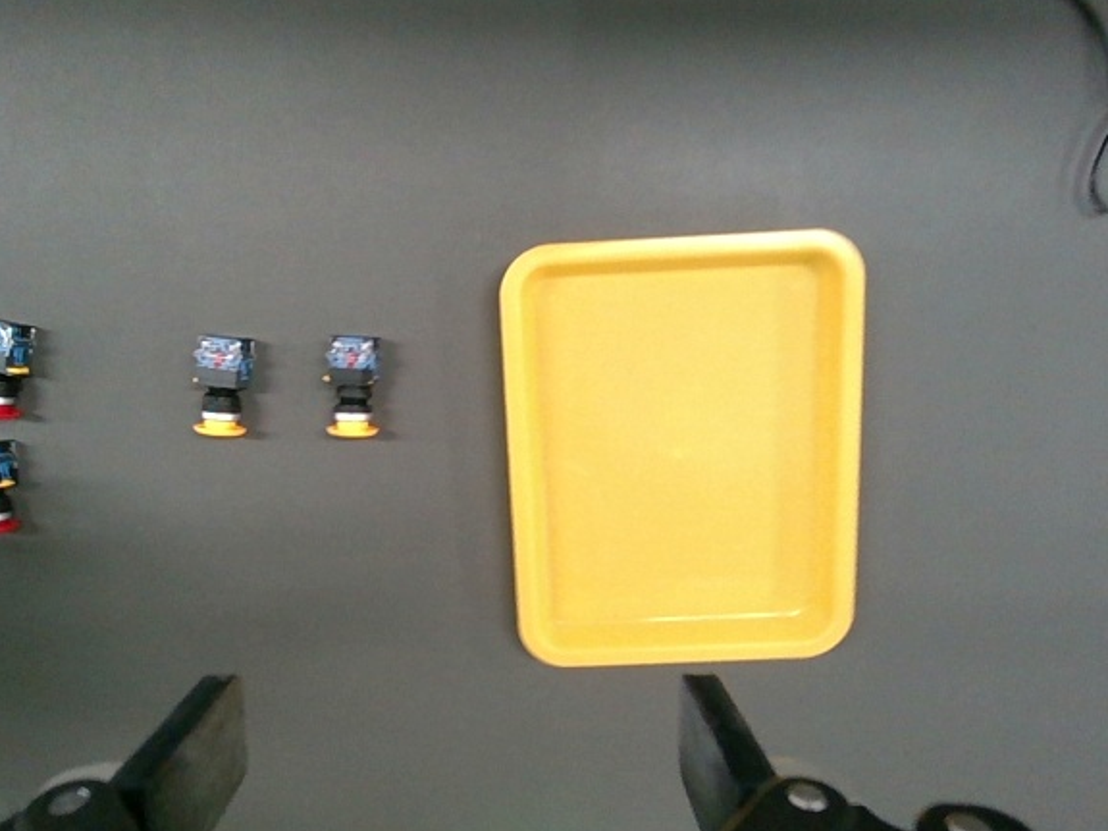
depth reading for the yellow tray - 58.1 cm
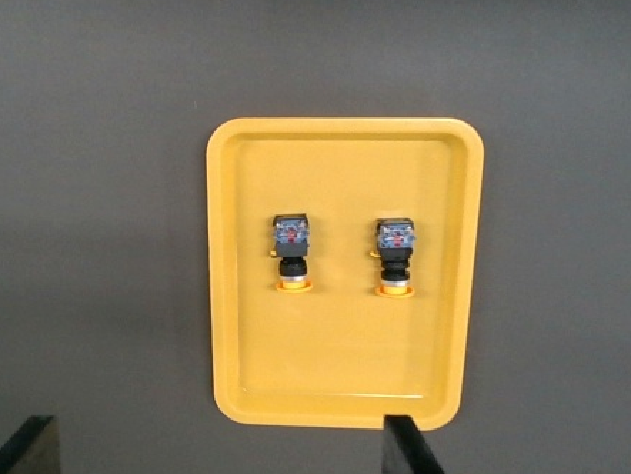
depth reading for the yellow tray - 61.4 cm
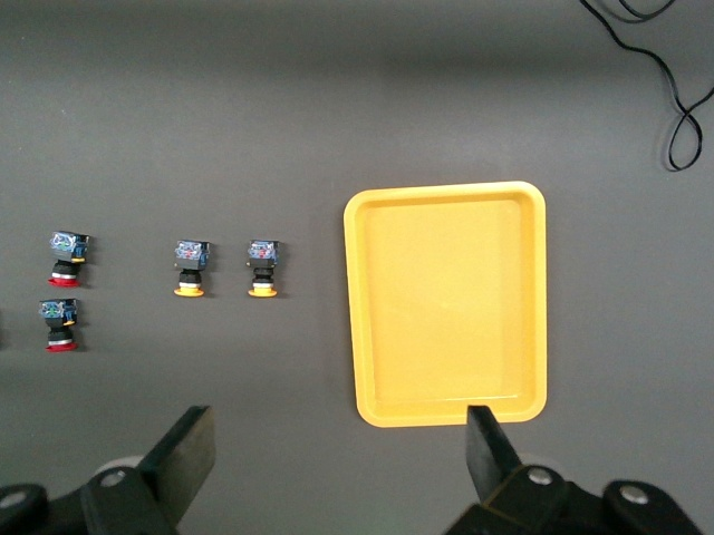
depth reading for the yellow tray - 60.2 cm
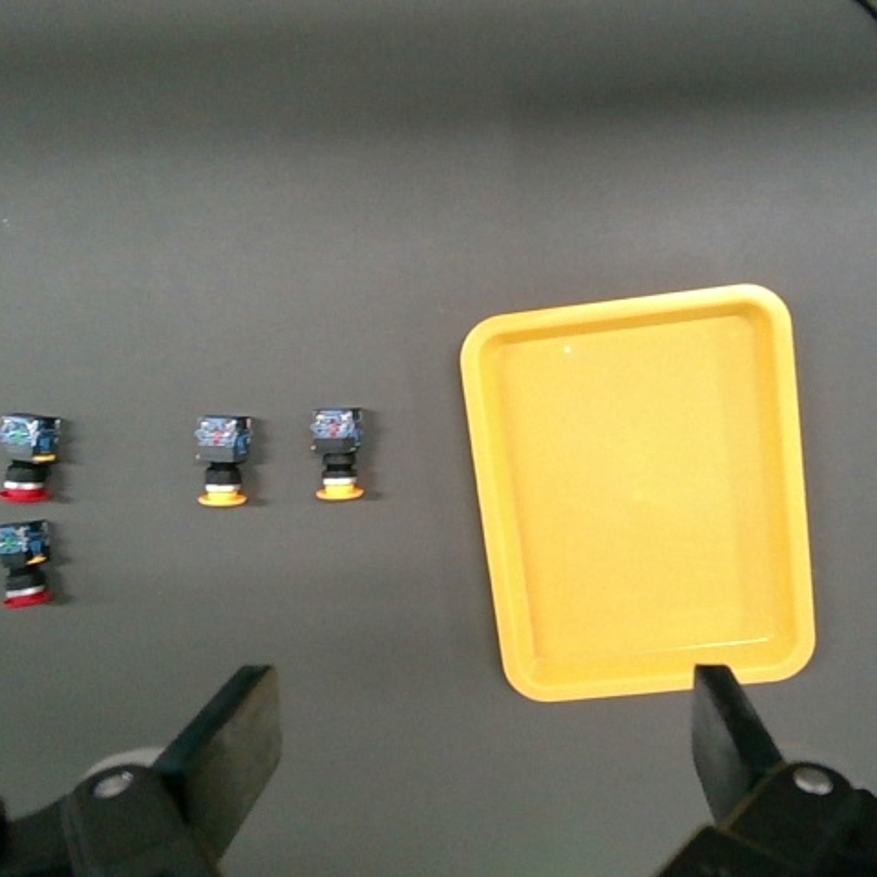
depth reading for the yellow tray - 59.9 cm
